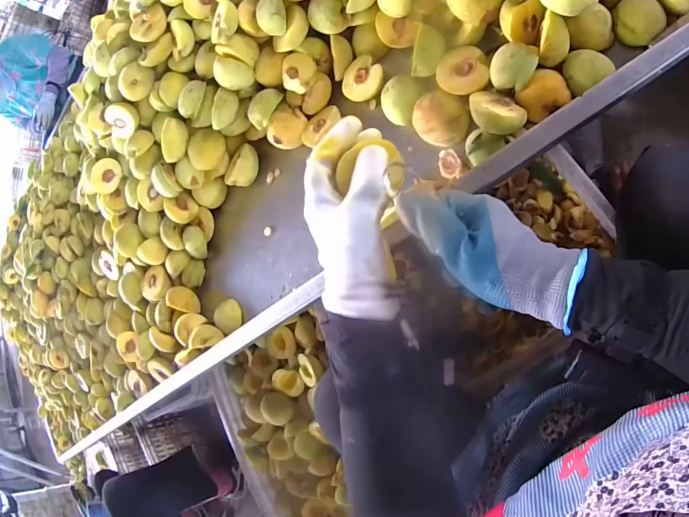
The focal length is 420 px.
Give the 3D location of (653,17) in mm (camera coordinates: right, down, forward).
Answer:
(290, -232, 266)

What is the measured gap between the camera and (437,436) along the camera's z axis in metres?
0.34

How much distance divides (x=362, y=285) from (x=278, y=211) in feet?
0.88

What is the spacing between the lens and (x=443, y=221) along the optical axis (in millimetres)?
277

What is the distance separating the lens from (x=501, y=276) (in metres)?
0.27

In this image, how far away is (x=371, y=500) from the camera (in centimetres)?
31.0

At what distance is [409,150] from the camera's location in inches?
17.57

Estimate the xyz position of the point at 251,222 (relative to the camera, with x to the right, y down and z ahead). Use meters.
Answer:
(-0.137, -0.050, 0.596)

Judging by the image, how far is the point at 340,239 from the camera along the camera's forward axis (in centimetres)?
32.4

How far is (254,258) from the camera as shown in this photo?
584mm

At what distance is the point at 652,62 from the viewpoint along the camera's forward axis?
0.25 metres

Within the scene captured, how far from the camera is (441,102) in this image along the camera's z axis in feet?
1.27

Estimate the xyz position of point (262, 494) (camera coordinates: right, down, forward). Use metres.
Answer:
(-0.203, 0.511, 0.790)

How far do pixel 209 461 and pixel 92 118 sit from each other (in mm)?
1024

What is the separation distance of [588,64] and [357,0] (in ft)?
0.85
